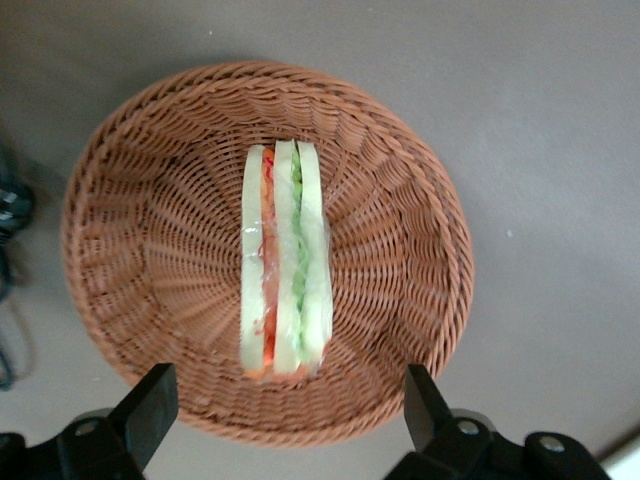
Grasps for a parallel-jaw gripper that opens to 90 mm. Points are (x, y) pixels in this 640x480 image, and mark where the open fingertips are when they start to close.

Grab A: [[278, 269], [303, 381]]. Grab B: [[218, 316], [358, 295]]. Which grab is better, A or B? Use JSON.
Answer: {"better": "B", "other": "slips"}

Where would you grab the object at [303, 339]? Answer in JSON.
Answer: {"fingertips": [[228, 299], [349, 298]]}

